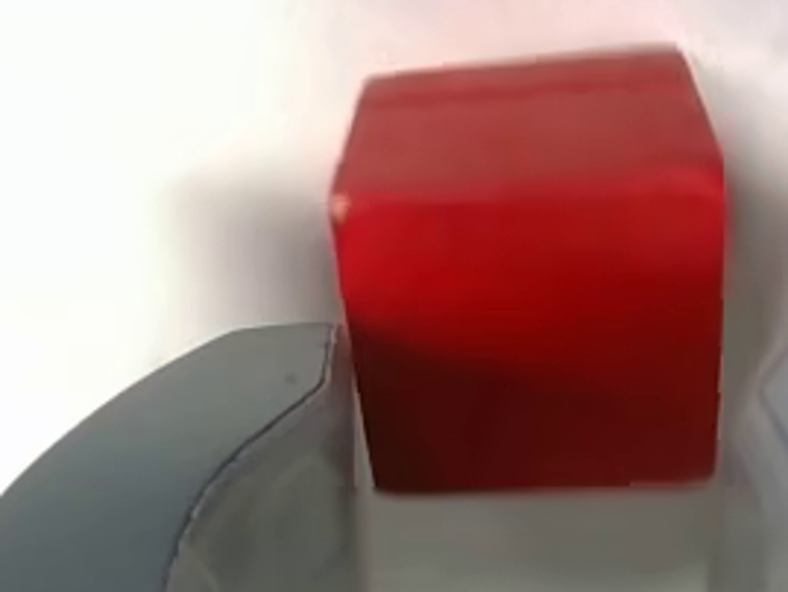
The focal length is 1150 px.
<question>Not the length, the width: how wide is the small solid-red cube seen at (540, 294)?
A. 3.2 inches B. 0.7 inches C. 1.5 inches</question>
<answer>C</answer>
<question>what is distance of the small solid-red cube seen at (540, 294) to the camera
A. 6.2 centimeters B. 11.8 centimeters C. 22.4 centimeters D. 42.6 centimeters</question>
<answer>B</answer>
